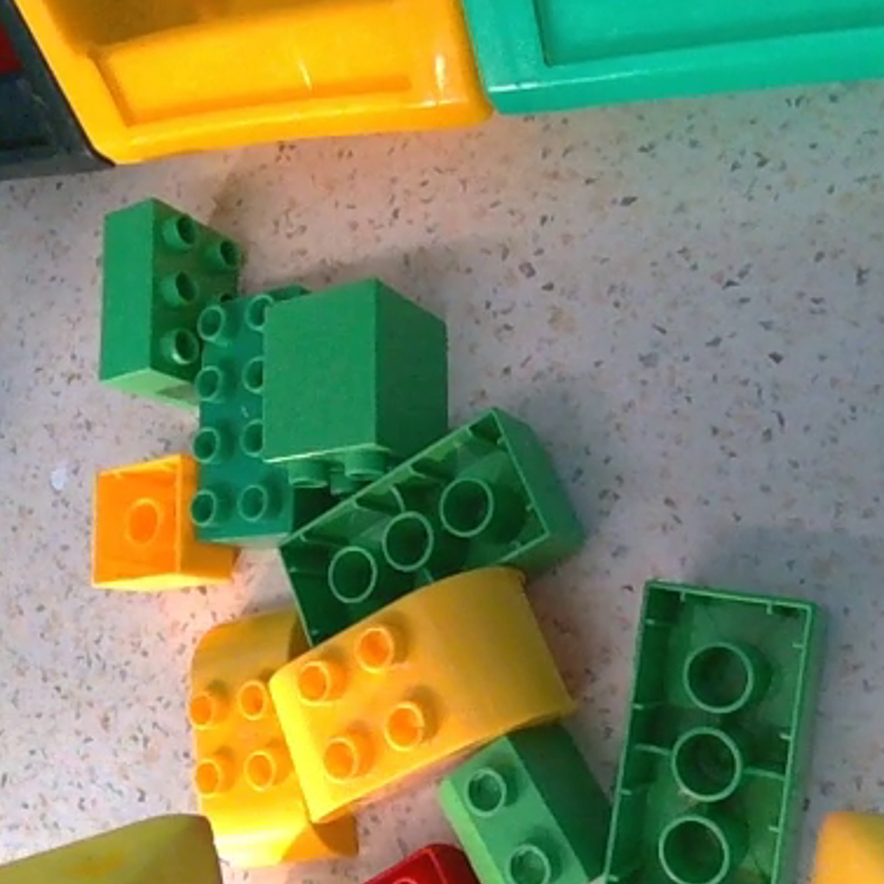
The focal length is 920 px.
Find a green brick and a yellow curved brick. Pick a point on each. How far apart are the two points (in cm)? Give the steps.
Green brick: at (714, 770), depth ≈ 17.6 cm
Yellow curved brick: at (249, 793), depth ≈ 21.3 cm
Difference in the image plane ≈ 10.1 cm
Depth difference = 21.3 - 17.6 = 3.7 cm
Straight-line distance = √(difference in the image plane² + depth difference²) = √(10.1² + 3.7²) = 10.8 cm
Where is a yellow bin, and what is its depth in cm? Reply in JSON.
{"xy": [181, 48], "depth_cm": 22.0}
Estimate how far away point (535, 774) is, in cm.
17.6
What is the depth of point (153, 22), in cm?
25.0
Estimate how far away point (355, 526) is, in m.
0.217
